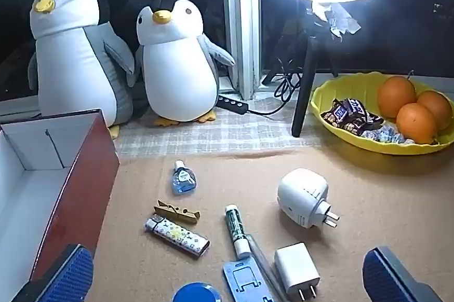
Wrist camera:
(1) Tell me the move, in the camera's own directions (left/right, up/down, forward/back), that brings the small blue bottle at (183, 177) to where the white charger at (301, 191) is. I need it in metres.
Solution: right: 0.143 meters, down: 0.011 meters, back: 0.074 meters
(2) With an aperture of 0.043 meters, is the gripper wide enough for the white charger?
Solution: no
